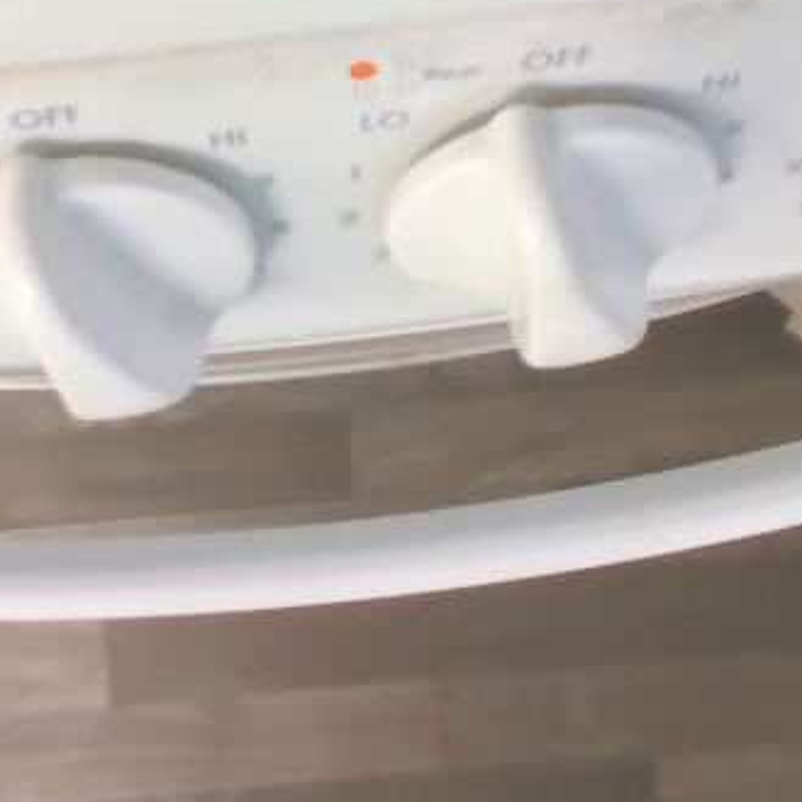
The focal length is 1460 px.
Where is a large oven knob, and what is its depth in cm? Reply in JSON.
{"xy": [108, 262], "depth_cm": 20.9}
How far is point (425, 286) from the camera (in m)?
0.249
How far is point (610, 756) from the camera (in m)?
1.094
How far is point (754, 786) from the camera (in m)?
1.093
